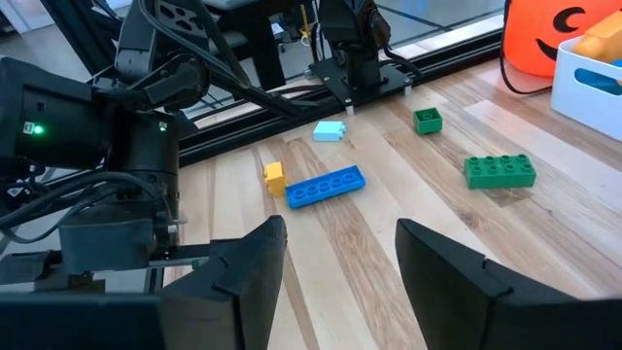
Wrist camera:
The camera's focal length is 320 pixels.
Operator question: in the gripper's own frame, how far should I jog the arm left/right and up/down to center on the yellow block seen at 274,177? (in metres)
left by 0.056, down by 0.084
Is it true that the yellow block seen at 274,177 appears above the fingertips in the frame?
yes
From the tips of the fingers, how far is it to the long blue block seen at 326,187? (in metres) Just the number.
0.278
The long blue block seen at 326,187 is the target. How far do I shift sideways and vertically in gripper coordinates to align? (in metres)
right by 0.007, down by 0.092
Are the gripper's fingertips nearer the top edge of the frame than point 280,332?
yes
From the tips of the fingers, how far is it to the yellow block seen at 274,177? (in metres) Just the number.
0.290
